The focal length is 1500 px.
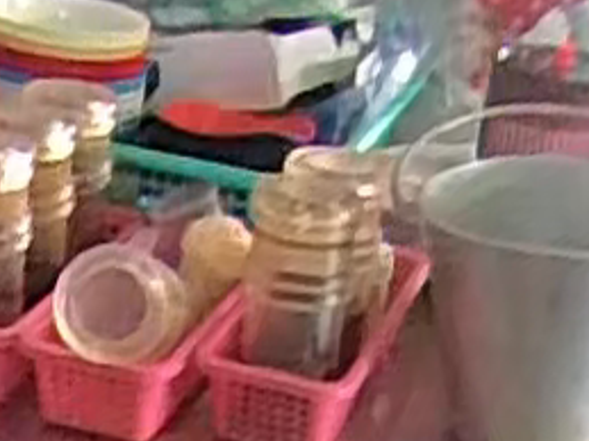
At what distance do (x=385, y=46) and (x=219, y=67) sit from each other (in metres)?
0.145

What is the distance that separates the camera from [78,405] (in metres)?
0.782

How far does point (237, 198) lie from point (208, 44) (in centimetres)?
19.9

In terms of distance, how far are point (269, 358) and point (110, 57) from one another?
0.293 meters

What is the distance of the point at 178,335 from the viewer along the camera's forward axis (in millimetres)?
796

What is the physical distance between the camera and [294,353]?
0.789 metres

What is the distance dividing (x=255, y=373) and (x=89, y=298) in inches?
3.78

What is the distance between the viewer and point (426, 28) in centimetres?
114.2

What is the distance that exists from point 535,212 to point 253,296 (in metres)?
0.157

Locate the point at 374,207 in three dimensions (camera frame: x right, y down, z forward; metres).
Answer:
(0.043, -0.007, 0.812)

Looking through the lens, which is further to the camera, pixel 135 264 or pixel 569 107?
pixel 569 107

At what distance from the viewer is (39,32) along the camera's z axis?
0.954 m

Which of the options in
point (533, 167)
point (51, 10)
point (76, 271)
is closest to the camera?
point (76, 271)

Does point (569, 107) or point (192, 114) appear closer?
point (569, 107)

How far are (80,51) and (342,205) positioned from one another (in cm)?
28.0

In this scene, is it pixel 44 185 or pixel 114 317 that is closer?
pixel 114 317

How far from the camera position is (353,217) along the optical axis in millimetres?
762

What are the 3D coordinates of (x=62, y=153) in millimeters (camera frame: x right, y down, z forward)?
(-131, -38, 851)

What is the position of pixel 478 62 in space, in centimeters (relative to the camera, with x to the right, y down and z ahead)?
(14.6, -12.5, 119.8)

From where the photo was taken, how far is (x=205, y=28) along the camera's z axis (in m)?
1.108

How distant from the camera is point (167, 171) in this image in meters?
0.939

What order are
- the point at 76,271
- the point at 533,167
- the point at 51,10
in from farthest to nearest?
the point at 51,10 → the point at 533,167 → the point at 76,271

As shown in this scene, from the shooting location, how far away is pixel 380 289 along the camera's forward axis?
0.885m
